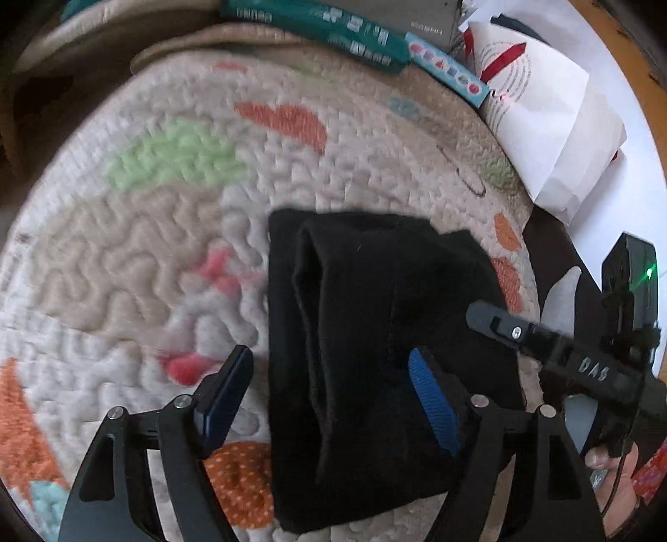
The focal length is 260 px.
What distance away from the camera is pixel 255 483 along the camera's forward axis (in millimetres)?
94

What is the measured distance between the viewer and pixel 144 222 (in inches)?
4.54

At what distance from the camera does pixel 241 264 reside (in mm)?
139

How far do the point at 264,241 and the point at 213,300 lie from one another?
0.050 metres

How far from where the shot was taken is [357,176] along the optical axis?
0.708 feet

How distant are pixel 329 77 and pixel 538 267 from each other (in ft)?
1.742

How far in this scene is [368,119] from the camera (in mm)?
280

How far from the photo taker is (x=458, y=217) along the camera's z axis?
283 millimetres

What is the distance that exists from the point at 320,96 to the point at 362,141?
8.7 centimetres

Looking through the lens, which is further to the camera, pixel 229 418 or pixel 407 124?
pixel 407 124

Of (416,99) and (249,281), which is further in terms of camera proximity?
(416,99)

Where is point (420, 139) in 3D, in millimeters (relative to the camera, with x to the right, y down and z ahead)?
(134, -210, 327)

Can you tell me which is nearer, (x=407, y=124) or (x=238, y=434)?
(x=238, y=434)

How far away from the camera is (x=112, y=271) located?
0.097 meters

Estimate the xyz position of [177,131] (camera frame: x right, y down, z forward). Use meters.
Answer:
(-0.119, -0.115, 0.148)

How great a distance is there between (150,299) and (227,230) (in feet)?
0.200

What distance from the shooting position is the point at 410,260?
0.440 feet

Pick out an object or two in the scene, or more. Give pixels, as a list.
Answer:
- black pants (367, 333)
- white paper bag (550, 124)
